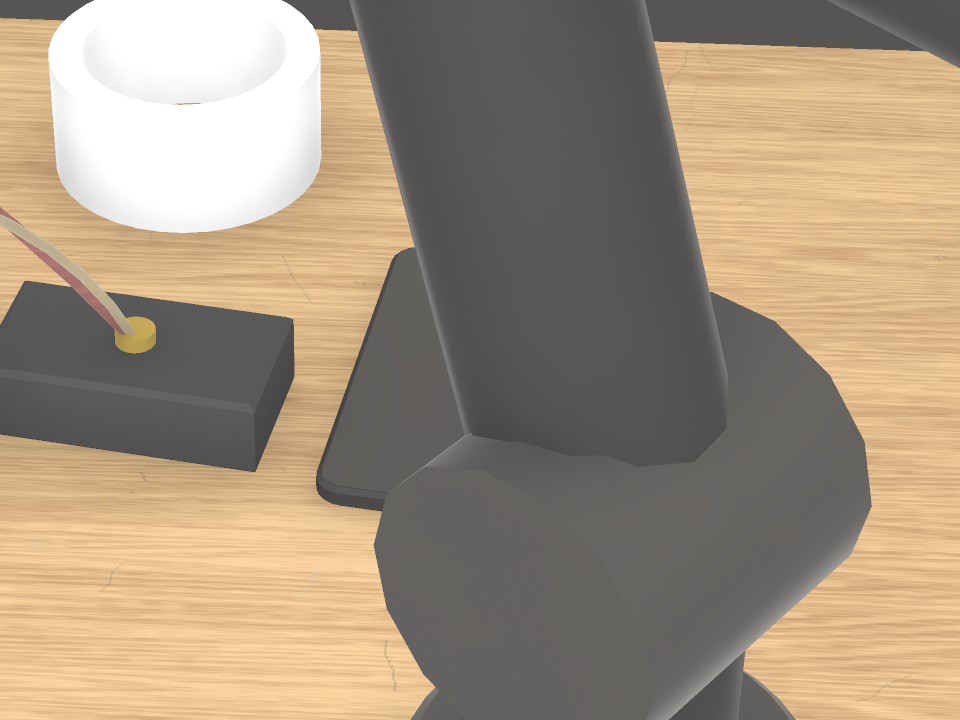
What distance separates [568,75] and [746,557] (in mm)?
137

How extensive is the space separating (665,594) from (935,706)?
209 millimetres

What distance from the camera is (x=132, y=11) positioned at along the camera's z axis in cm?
114.7

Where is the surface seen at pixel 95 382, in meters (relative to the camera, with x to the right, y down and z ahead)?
(-0.127, 0.007, 0.993)

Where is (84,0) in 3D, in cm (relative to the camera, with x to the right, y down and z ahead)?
(-32.2, -29.3, 245.6)

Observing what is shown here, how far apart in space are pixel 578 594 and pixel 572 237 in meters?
0.089

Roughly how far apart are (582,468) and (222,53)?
0.461 meters

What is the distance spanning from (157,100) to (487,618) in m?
0.456

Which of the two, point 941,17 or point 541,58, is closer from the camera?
point 941,17

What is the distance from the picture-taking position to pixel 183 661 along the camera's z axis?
93.0 cm

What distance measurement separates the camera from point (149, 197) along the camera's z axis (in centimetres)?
110.2

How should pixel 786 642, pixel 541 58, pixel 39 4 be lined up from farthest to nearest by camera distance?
1. pixel 39 4
2. pixel 786 642
3. pixel 541 58

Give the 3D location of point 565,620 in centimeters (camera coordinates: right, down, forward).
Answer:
(2.1, 6.5, 75.1)

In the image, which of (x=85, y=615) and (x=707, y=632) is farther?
(x=85, y=615)

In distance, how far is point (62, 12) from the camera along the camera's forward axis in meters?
2.440

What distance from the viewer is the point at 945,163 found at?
45.63 inches

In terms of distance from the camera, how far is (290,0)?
96.99 inches

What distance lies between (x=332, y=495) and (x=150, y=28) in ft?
0.831

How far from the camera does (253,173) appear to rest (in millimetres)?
1104

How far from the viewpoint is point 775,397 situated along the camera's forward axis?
2.561 ft

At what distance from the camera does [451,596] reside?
777 millimetres

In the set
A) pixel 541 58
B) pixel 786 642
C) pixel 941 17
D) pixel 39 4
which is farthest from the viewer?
pixel 39 4
